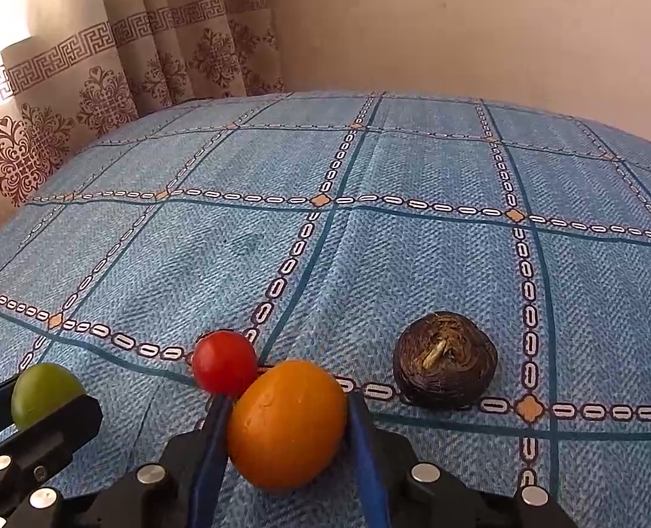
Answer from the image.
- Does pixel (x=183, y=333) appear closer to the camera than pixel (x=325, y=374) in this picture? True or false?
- false
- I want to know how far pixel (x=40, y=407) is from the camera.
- 97 mm
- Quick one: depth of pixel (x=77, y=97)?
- 469 mm
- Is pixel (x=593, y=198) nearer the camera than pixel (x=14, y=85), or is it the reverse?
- pixel (x=593, y=198)
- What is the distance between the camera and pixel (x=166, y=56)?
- 580 mm
